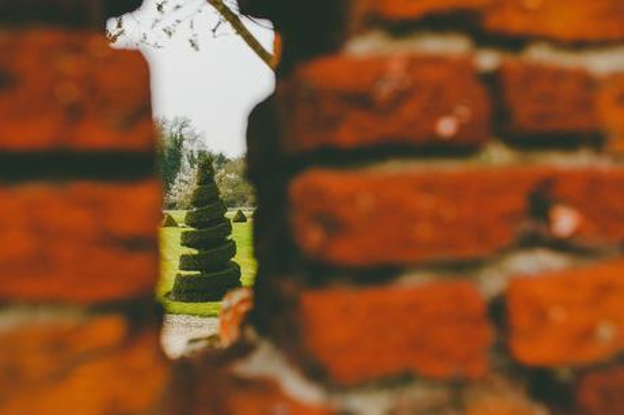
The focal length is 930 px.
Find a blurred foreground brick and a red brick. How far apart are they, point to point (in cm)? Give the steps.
Blurred foreground brick: at (384, 105), depth ≈ 85.2 cm
Red brick: at (410, 214), depth ≈ 85.3 cm
Difference in the image plane ≈ 10.4 cm
Depth difference = 85.3 - 85.2 = 0.1 cm
Total distance = sqrt(difference in the image plane^2 + depth difference^2) = sqrt(10.4^2 + 0.1^2) = 10.4 cm
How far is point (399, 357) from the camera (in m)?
0.85
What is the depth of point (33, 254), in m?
0.84
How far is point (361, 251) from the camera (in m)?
0.85
